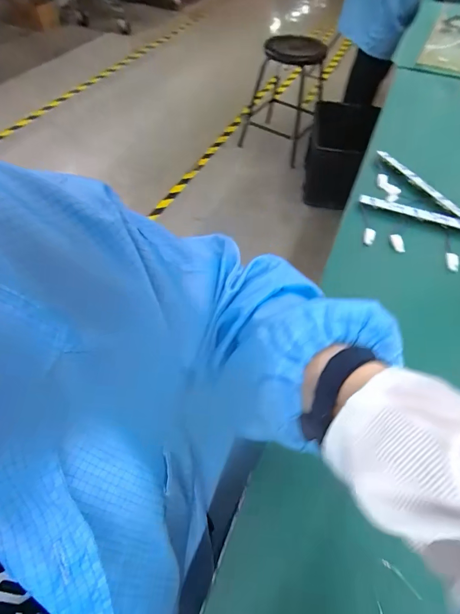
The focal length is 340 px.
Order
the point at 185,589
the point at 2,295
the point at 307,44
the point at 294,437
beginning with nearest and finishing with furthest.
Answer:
the point at 2,295 < the point at 294,437 < the point at 185,589 < the point at 307,44

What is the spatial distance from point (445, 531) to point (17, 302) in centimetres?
22.6

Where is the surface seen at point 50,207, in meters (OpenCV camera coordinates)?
(-0.110, -0.061, 0.209)

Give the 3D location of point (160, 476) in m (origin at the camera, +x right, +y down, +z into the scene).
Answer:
(-0.054, 0.131, 0.264)

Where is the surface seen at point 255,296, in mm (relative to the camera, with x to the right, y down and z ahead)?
(22, -9, 290)

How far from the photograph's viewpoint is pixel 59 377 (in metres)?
0.199

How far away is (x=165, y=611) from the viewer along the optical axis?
266 mm

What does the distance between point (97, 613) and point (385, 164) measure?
68.8cm

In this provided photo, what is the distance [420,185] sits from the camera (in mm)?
559

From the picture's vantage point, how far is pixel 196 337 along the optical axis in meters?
0.290

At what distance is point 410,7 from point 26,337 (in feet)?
6.697

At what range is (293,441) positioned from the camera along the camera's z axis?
0.230m

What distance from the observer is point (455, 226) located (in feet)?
1.639

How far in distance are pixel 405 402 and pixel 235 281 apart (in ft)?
0.644

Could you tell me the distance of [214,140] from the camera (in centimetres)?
228.3

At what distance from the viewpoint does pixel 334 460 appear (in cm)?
18.8

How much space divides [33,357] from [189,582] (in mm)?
312

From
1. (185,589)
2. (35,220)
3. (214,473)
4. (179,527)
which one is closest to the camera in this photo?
(35,220)

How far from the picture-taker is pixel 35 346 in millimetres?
185

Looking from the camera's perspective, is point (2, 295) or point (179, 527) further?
point (179, 527)

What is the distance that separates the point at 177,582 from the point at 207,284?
25.0cm

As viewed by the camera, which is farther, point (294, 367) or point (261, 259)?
point (261, 259)

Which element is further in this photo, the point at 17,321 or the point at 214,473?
the point at 214,473
